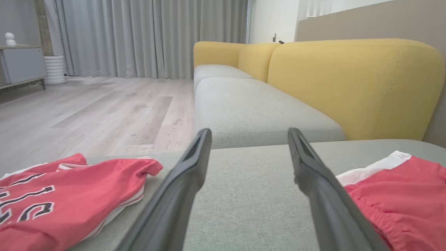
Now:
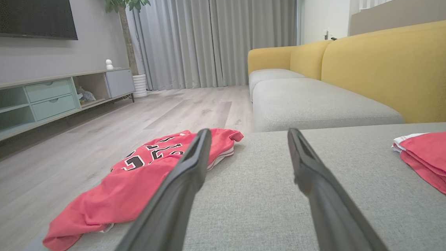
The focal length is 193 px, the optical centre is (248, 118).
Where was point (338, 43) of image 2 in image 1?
[286, 48]
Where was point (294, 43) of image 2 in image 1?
[243, 41]
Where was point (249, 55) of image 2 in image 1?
[195, 47]
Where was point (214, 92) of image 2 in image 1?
[153, 84]
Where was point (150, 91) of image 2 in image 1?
[70, 76]
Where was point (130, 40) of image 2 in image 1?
[43, 11]
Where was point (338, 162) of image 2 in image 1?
[286, 210]
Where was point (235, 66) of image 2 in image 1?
[180, 57]
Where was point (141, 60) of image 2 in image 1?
[59, 38]
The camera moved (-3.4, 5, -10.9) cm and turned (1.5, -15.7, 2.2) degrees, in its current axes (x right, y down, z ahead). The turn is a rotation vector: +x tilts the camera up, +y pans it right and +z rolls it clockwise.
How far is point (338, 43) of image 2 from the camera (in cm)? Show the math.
Same point in image 1: (286, 48)
Lens distortion: small
Corrected for the turn = (286, 48) rotated by (-1.5, 15.7, -2.2) degrees = (342, 45)
Disparity in x = 342 - 338 = 4 px, too small to triangulate
Depth ≈ 142.5 cm
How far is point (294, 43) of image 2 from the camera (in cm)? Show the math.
Same point in image 1: (243, 41)
Lens distortion: small
Corrected for the turn = (243, 41) rotated by (-1.5, 15.7, -2.2) degrees = (294, 44)
Disparity in y = 44 - 43 = 1 px, too small to triangulate
Depth ≈ 372.6 cm
